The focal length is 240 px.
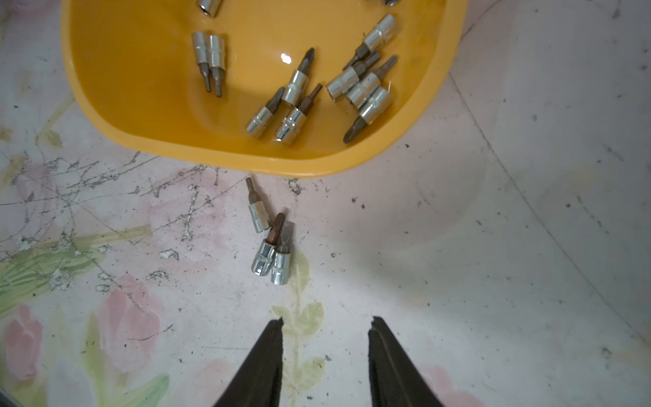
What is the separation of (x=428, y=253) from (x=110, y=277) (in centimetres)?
23.9

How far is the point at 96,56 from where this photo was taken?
0.108 m

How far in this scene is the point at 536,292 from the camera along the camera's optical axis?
12.5 centimetres

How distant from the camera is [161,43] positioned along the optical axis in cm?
13.7

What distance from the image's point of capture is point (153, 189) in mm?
176

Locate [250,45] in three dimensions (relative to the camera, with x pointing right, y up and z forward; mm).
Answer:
(-49, 95, 149)

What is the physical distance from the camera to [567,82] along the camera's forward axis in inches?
4.61

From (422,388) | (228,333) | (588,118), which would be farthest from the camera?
(228,333)

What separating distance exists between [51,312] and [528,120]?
1.238 ft

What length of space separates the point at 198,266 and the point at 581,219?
228 mm

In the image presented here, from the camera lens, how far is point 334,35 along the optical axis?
137 millimetres

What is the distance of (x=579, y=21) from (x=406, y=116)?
0.123 m

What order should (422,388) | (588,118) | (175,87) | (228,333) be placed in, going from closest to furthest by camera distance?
(422,388)
(588,118)
(175,87)
(228,333)

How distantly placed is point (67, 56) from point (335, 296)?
17.3 cm

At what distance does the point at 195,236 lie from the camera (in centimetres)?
17.0

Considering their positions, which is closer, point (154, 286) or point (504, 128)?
point (504, 128)

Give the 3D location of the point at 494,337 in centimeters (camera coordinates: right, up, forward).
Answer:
(9.1, -6.7, 13.1)

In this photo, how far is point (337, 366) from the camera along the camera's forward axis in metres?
0.151

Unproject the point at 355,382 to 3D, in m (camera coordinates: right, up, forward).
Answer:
(0.018, -0.103, 0.149)

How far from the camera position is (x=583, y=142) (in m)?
0.117

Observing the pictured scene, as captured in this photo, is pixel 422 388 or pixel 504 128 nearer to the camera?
pixel 422 388

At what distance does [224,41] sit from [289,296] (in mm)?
163

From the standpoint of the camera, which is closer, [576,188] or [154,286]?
[576,188]
